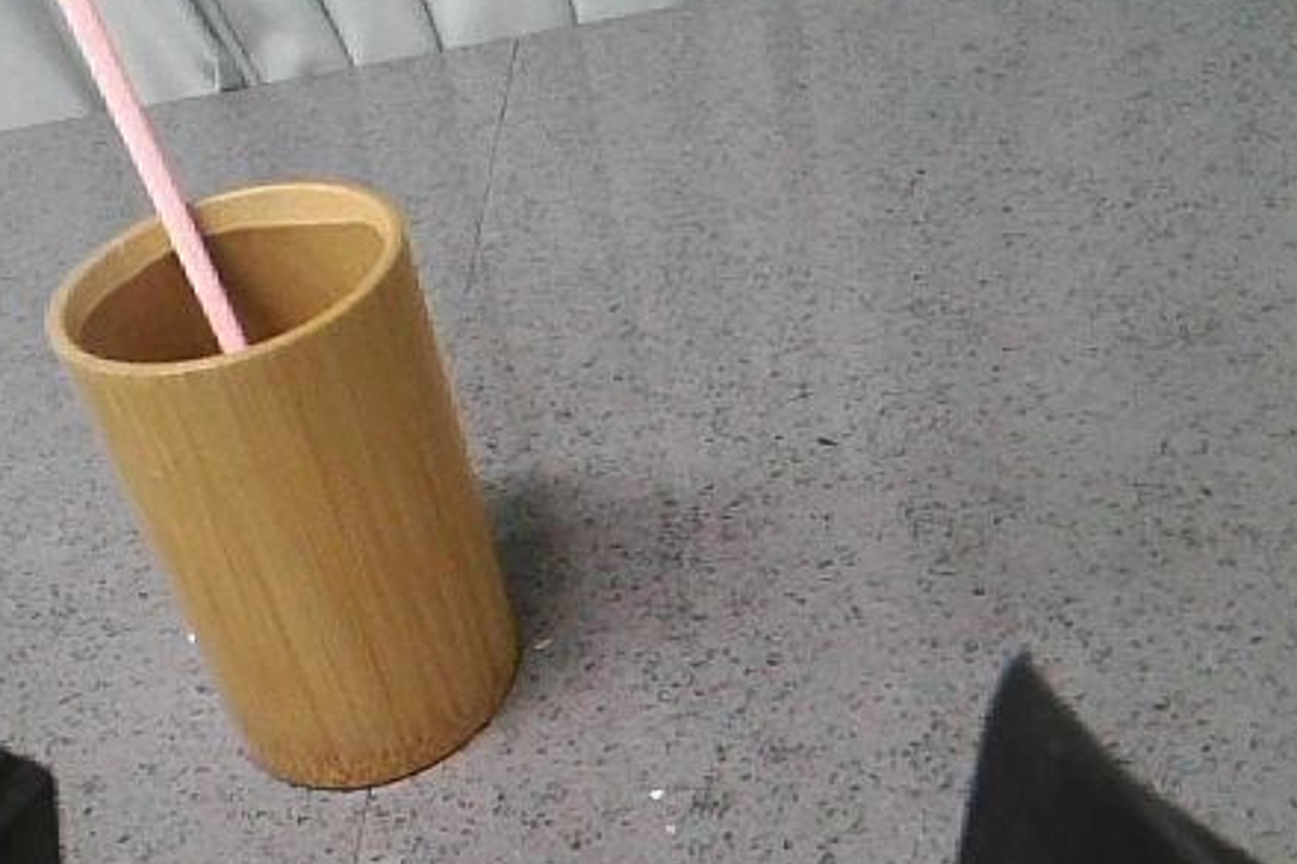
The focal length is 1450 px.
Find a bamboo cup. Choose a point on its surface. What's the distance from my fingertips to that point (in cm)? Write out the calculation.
Where the fingertips would meet: at (511, 842), depth ≈ 11.7 cm
Bamboo cup: at (296, 464), depth ≈ 30.8 cm
Ahead = object depth − fingertip depth = 30.8 − 11.7 = 19.1 cm
Right of the fingertips ≈ -4.1 cm
Down from the fingertips ≈ -2.8 cm
Straight-line distance = √(ahead² + right² + down²) = √(19.1² + (-4.1)² + (-2.8)²) = 19.7 cm
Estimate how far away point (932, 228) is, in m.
0.512
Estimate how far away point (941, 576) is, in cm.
37.9
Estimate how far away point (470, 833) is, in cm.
34.9
